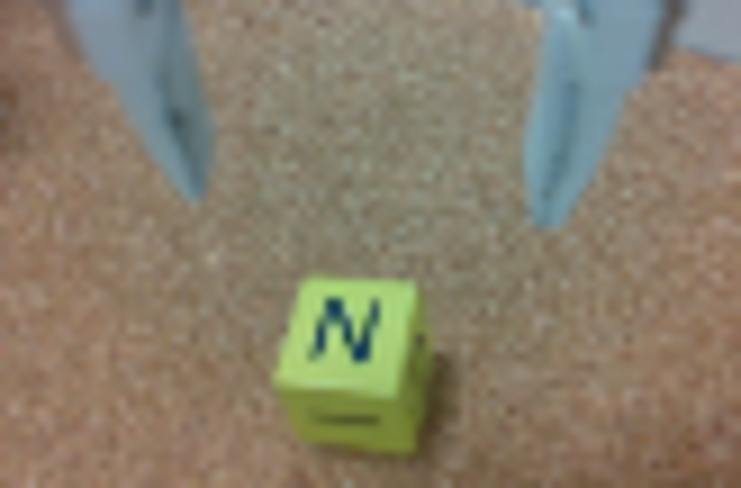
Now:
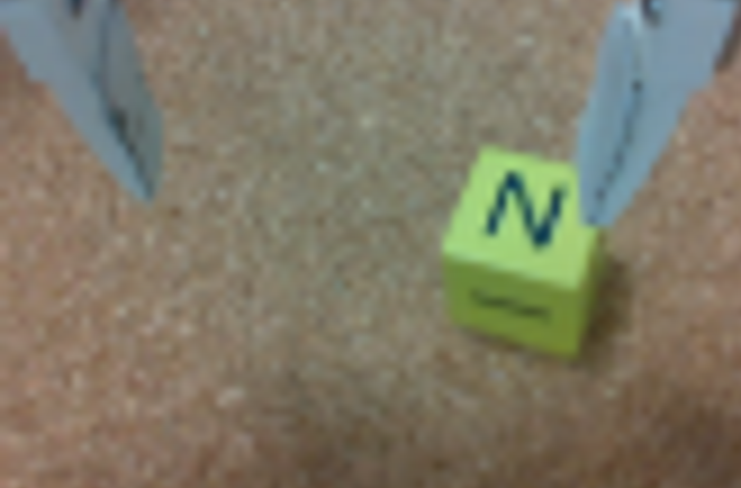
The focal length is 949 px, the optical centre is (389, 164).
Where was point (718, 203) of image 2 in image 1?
[526, 285]
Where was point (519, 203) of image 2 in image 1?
[339, 324]
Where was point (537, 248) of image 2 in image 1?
[358, 363]
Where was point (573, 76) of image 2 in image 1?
[393, 189]
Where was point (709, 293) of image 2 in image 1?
[524, 373]
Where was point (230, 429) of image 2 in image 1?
out of view
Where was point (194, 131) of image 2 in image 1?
[49, 293]
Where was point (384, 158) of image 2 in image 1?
[229, 291]
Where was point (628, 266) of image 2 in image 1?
[453, 358]
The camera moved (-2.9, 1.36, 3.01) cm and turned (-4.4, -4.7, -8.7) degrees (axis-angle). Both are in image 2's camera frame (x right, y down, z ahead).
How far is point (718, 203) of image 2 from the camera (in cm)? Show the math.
In image 1: (526, 285)
Lens distortion: small
Without the rotation = (526, 285) rotated by (4.4, 4.7, 8.7) degrees = (590, 238)
Disparity in x = 590 - 718 = -128 px
Pixels from centre = 590 - 389 = 201 px
Depth = (focal length * move right - pixels from centre * move ahead) / disparity = (949 * (-2.9) - 201 * 3.01) / (-128) = (-2752.1 - 605.01) / (-128) = -3357.11 / (-128) = 26.2 cm
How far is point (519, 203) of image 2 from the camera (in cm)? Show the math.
In image 1: (339, 324)
Lens distortion: small
Without the rotation = (339, 324) rotated by (4.4, 4.7, 8.7) degrees = (399, 246)
Disparity in x = 399 - 519 = -120 px
Pixels from centre = 399 - 389 = 10 px
Depth = (focal length * move right - pixels from centre * move ahead) / disparity = (949 * (-2.9) - 10 * 3.01) / (-120) = (-2752.1 - 30.1) / (-120) = -2782.2 / (-120) = 23.2 cm
